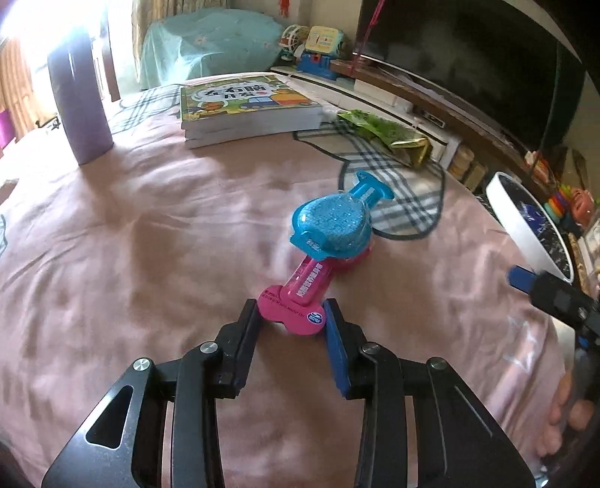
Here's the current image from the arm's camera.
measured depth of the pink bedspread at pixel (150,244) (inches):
5.4
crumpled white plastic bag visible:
no
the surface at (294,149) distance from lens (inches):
8.5
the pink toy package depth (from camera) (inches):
4.5
